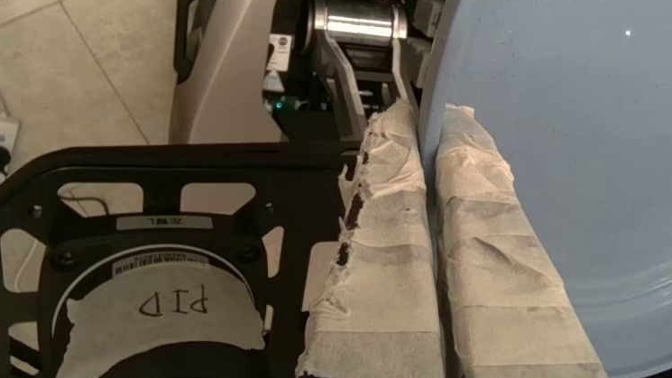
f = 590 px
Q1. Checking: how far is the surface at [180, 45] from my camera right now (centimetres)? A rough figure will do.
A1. 93

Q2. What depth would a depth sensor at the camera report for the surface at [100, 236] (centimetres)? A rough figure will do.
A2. 26

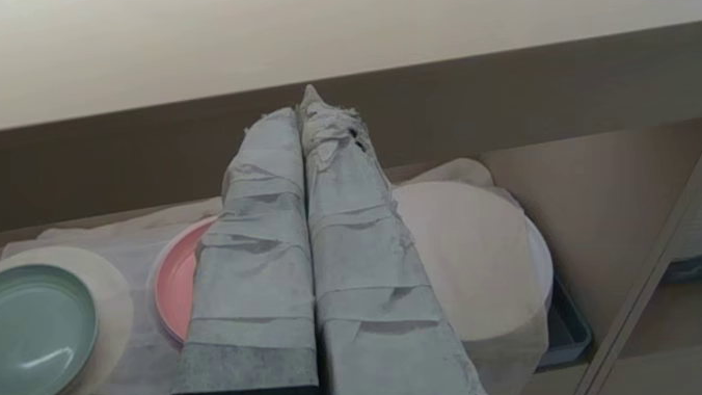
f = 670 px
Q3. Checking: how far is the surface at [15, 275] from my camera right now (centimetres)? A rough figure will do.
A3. 78

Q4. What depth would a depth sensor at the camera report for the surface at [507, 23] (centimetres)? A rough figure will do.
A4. 47

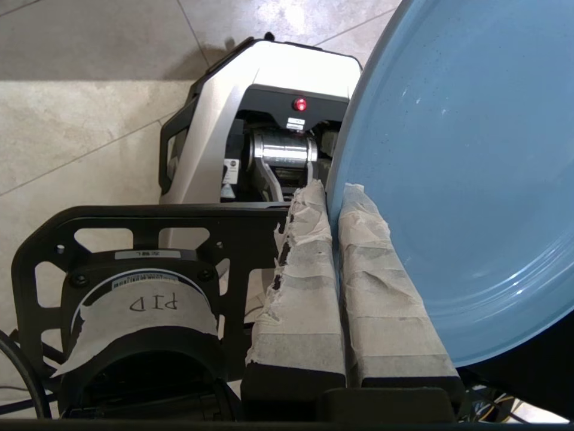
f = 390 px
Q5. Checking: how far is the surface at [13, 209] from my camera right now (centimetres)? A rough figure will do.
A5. 100

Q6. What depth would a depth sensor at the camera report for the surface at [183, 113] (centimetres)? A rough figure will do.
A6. 80

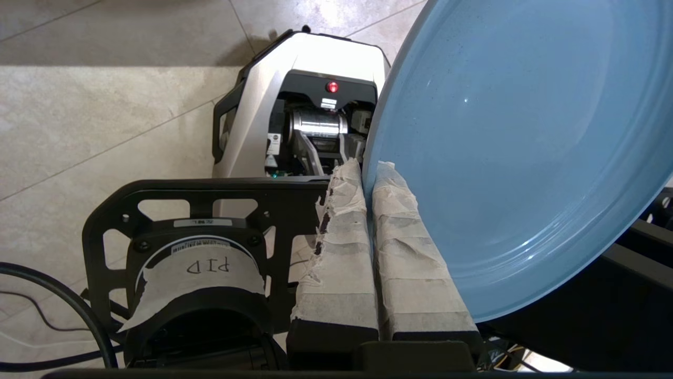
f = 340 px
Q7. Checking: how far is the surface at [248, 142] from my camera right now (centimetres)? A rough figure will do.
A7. 87

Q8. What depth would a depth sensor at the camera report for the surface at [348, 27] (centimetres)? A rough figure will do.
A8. 108

